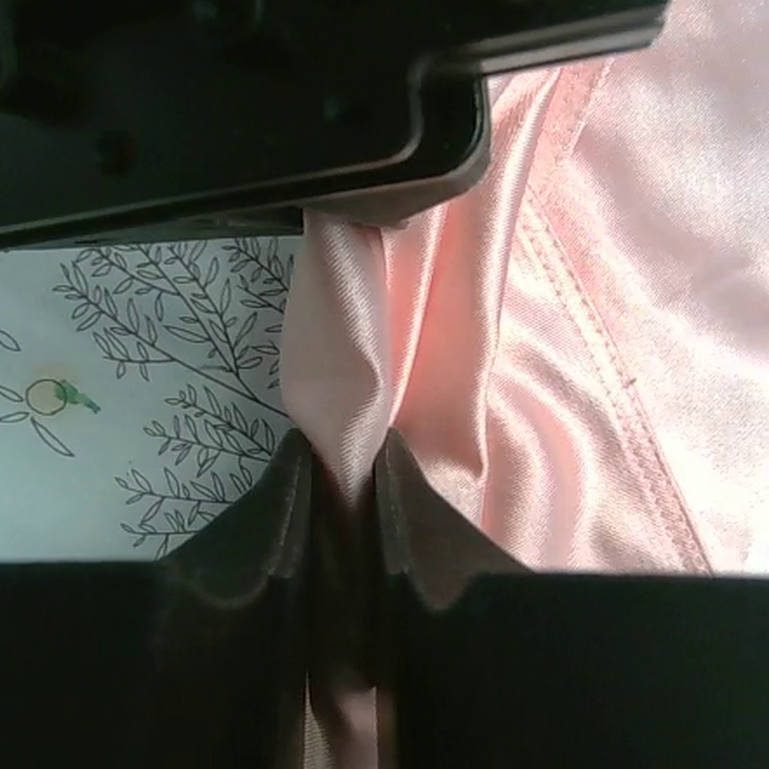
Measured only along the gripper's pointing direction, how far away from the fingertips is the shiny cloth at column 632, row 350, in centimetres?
2.4 cm
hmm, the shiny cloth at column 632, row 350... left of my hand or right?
right
